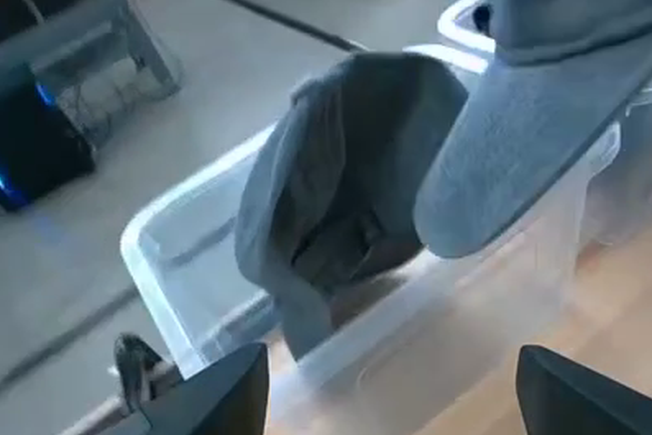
Query: you're the gripper. is the grey hat at (326,228) less than 0.1 meters from your fingertips? Answer yes or no.
Result: no
